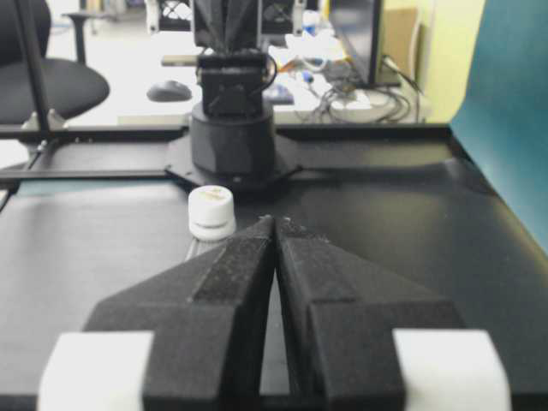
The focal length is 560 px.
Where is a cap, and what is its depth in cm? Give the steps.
Pixel: (211, 208)
Edge pixels: (209, 185), (213, 240)
Size in the image = sqrt((213 - 209)^2 + (240 - 185)^2) = 55 px
Actual size ≈ 3.9 cm
Depth = focal length * actual size / size in the image = 560 * 3.9 / 55 = 39.7 cm
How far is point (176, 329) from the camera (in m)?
0.080
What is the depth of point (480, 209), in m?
0.729
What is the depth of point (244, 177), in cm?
74.1
